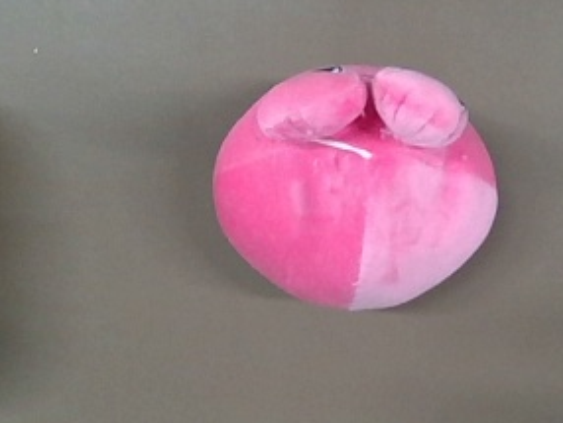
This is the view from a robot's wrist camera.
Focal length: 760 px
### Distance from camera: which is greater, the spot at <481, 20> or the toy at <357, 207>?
the spot at <481, 20>

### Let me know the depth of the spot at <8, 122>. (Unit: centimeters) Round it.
60 centimeters

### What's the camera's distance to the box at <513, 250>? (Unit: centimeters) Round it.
not in the image

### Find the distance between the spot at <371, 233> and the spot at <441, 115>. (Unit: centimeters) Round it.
9 centimeters

